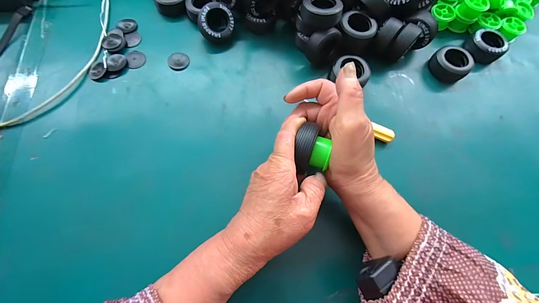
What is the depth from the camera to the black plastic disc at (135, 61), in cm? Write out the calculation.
Edges: (126, 58), (146, 58)
Actual span across the view ≈ 2.7 cm
Span in the image = 146 − 126 = 20 px
Focal length ≈ 260 px
Depth = focal length × actual span / span in the image = 260 × 2.7 / 20 = 35.1 cm
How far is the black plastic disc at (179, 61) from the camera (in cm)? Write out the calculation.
Edges: (167, 61), (190, 61)
Actual span across the view ≈ 3.1 cm
Span in the image = 190 − 167 = 23 px
Depth = focal length × actual span / span in the image = 260 × 3.1 / 23 = 35.0 cm
